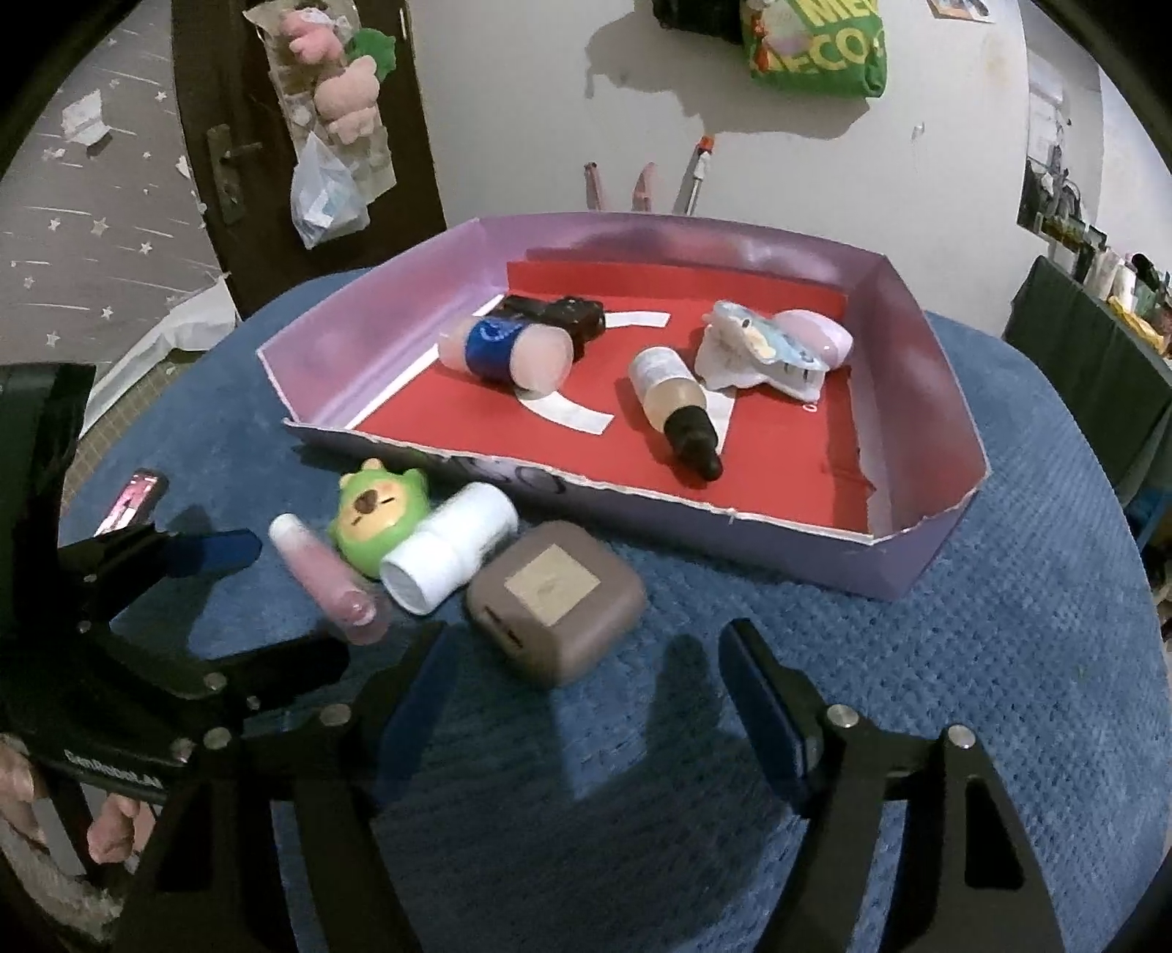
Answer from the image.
### Drag the hanging bag @ (330, 190) horizontally toward the nearest side edge of the frame. Which of its sides is at the back, left or right?
right

### If motion from the blue-labelled jar's position to the pastel clip pack's position continued one more equal step, would it end up to the left or right of the pastel clip pack?
right

### In a copy of this image mirrored left-to-right, is the dropper bottle @ (674, 399) to the right or left of the pink tube?
left

### Suppose a pointer is wrongly resting on the pastel clip pack instead of the pink tube. To fix it, should it slide right or left in the picture?
left

### If the image were mirrored left to right before planning, on which side, right or left, would the hanging bag @ (330, 190) appear?
right

### Would a gripper starting at the right edge of the image have more or less risk of hitting the purple cardboard tray @ (931, 410) than one at the left edge?
more

